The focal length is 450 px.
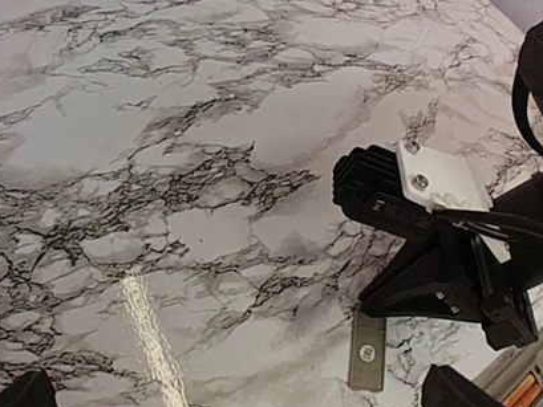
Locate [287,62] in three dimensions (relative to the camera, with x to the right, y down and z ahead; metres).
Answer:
(0.017, -0.136, 0.421)

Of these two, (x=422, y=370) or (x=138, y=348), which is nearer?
(x=138, y=348)

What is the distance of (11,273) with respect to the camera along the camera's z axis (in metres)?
0.24

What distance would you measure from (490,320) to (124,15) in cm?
40.8

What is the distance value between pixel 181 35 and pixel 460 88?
32.2 cm

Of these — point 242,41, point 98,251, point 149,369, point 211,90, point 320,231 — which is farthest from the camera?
point 242,41

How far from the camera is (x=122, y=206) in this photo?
0.956 feet

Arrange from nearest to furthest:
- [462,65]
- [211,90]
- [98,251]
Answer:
[98,251] < [211,90] < [462,65]

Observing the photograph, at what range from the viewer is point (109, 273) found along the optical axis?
264 millimetres

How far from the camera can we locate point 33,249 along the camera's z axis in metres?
0.26

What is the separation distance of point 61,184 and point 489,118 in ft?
1.46

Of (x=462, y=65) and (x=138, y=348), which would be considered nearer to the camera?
(x=138, y=348)

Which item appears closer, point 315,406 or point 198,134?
point 315,406

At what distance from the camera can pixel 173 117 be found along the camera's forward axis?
1.135 feet

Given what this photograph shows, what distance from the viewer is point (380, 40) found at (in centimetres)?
49.3

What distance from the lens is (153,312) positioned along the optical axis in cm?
25.9

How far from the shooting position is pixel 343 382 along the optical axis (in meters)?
0.27

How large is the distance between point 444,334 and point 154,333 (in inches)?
7.92

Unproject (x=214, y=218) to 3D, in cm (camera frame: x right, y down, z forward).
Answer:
(-3.9, 1.0, 30.6)

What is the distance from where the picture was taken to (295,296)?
0.953 feet

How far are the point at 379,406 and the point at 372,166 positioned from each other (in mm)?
162

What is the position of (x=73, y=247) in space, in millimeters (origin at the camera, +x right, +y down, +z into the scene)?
(-125, 29, 266)

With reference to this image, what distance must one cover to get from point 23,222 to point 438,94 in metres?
0.42
